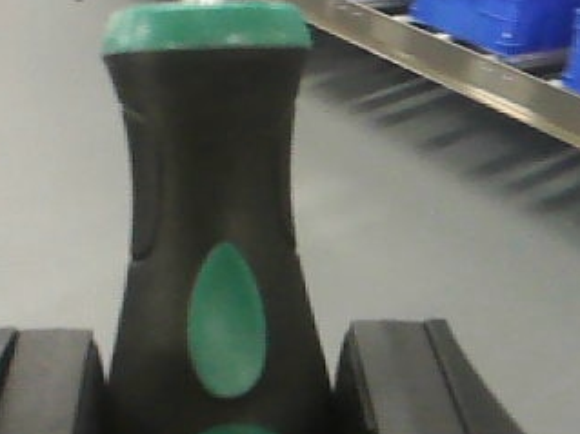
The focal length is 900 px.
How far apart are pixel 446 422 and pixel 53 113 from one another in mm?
2508

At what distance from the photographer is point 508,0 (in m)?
1.948

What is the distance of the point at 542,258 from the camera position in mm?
1956

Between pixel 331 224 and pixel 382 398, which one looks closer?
pixel 382 398

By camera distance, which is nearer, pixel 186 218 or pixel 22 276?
pixel 186 218

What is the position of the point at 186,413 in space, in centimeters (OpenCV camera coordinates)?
(-1.2, 2.2, 10.4)

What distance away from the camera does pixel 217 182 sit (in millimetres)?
108

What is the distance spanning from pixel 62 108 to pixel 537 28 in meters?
1.302

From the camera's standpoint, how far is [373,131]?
2.429 metres

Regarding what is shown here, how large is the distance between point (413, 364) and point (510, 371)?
5.352 feet

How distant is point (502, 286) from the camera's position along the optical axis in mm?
1874

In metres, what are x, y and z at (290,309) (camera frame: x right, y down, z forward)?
(0.000, 0.011, 0.110)

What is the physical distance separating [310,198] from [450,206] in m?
0.323

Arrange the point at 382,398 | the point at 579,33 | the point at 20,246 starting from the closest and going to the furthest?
the point at 382,398, the point at 579,33, the point at 20,246

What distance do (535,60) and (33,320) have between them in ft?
3.904

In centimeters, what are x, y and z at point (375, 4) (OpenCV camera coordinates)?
(21.5, -53.6, 225.7)

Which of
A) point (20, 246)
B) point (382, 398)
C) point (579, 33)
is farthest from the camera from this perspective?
point (20, 246)

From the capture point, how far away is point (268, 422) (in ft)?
0.346

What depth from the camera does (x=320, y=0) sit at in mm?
2288

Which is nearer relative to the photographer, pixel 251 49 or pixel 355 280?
pixel 251 49

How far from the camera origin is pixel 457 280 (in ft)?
6.200

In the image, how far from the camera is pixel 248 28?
0.351 ft
